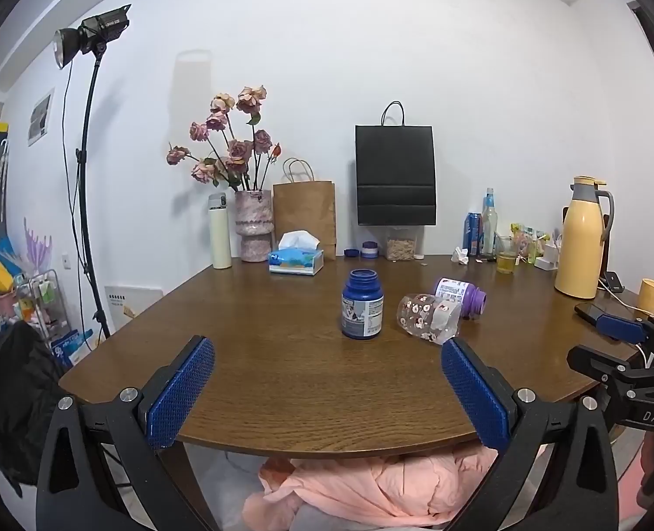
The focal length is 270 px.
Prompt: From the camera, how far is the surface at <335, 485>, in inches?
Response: 9.1 inches

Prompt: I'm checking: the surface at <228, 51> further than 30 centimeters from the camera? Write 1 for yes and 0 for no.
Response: 1

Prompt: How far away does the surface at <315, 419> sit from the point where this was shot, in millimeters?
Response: 243 millimeters

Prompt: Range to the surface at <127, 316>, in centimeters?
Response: 105.7 centimeters

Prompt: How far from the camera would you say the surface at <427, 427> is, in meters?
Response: 0.219 meters

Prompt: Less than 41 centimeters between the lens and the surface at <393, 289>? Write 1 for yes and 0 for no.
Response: 0

